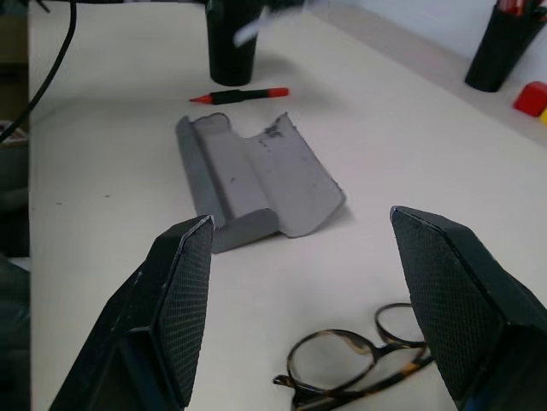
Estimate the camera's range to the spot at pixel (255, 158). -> The spot at pixel (255, 158) sits about 35.2 centimetres away.
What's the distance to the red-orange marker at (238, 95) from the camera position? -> 43.9 centimetres.
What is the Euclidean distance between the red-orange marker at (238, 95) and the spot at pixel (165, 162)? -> The distance is about 15.6 centimetres.
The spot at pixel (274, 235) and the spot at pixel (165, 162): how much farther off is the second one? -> 5.4 centimetres, approximately.
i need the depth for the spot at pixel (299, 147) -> I'd estimate 33.6 centimetres.
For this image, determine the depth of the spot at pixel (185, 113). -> About 40.6 centimetres from the camera.
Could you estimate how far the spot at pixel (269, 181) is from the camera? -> Its depth is about 32.6 centimetres.
